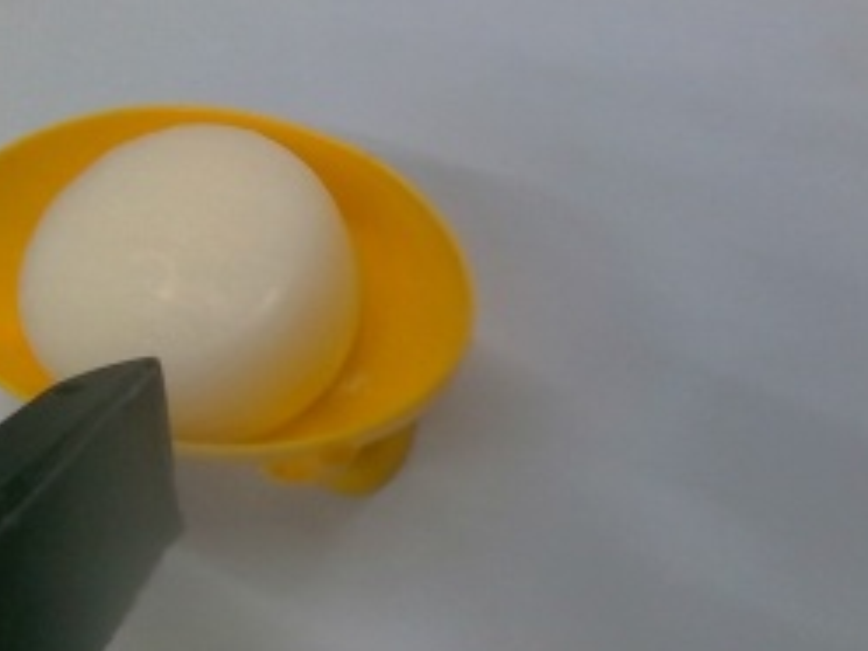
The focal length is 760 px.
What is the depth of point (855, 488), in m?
0.169
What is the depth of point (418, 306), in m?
0.162
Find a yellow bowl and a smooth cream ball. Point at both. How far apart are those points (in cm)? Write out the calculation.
Yellow bowl: pixel (344, 432), depth ≈ 13.7 cm
Smooth cream ball: pixel (190, 253), depth ≈ 14.0 cm
Gap across the image ≈ 4.4 cm
Depth gap = 14.0 - 13.7 = 0.3 cm
Straight-line distance = √(gap across the image² + depth gap²) = √(4.4² + 0.3²) = 4.4 cm
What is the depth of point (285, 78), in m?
0.249
